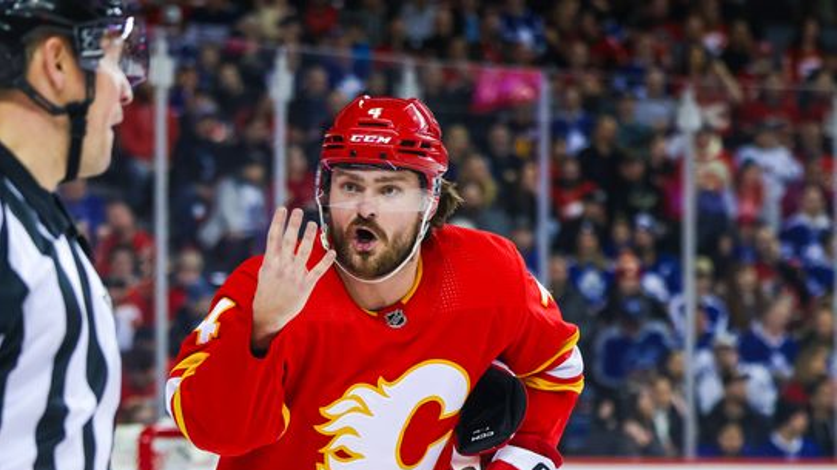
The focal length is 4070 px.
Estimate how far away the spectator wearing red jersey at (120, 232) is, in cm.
1531.3
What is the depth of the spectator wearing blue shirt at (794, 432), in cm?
1769.2
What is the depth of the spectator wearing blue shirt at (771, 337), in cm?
1775.2
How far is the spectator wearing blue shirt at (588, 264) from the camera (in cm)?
1755.6
